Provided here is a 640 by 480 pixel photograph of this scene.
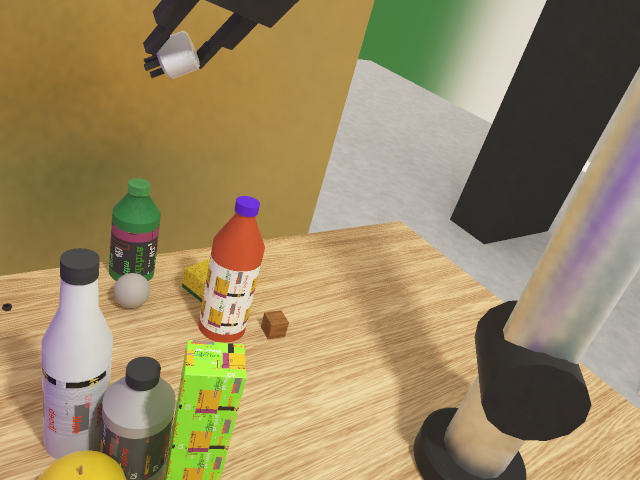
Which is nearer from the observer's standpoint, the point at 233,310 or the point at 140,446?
the point at 140,446

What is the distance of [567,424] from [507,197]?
2.28 meters

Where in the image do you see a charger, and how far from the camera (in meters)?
(174, 57), 0.458 meters

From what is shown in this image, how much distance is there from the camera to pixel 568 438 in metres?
0.73

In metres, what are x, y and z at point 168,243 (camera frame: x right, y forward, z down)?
(-0.366, 1.241, 0.008)

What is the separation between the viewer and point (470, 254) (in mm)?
2638

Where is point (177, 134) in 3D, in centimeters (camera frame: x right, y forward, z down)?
(-30.4, 109.6, -22.5)

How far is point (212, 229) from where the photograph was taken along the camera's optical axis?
1.29 metres

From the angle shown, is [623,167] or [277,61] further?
[277,61]

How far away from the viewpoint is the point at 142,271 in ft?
2.51

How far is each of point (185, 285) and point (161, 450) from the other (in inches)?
12.56

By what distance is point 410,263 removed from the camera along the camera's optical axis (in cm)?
103.6

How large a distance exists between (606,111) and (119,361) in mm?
2859

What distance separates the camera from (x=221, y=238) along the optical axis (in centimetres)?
64.9

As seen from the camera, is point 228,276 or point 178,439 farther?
point 228,276

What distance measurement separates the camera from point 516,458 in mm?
626

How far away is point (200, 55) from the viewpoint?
48.1 cm

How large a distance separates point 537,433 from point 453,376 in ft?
0.85
